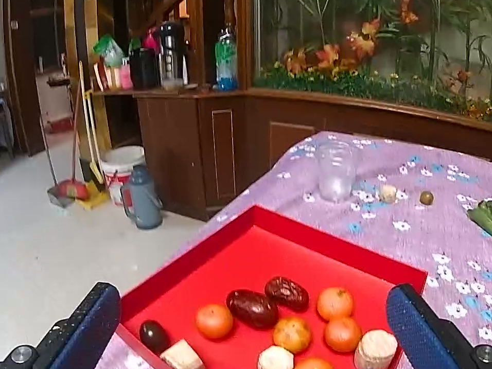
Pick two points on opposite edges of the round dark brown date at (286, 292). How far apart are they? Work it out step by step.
True span: about 4.6 cm
Endpoints: (266, 283), (309, 302)
Span in the image = sqrt((309 - 266)^2 + (302 - 283)^2) = 47 px
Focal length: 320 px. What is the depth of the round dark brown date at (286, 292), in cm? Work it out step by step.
Depth = focal length * true span / span in the image = 320 * 4.6 / 47 = 31.3 cm
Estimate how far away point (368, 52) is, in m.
1.24
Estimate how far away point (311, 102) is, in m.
1.40
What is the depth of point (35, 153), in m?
2.96
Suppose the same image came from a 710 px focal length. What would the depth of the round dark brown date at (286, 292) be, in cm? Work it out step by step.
Depth = focal length * true span / span in the image = 710 * 4.6 / 47 = 69.5 cm
